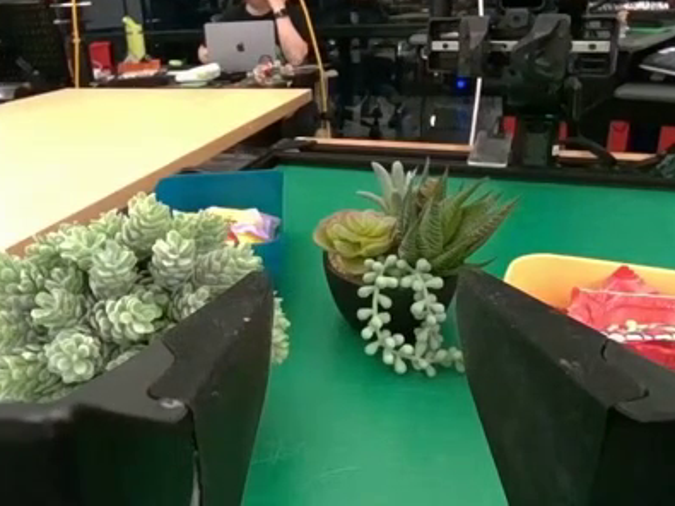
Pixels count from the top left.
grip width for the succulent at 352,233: 5 cm
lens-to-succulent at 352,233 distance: 39 cm
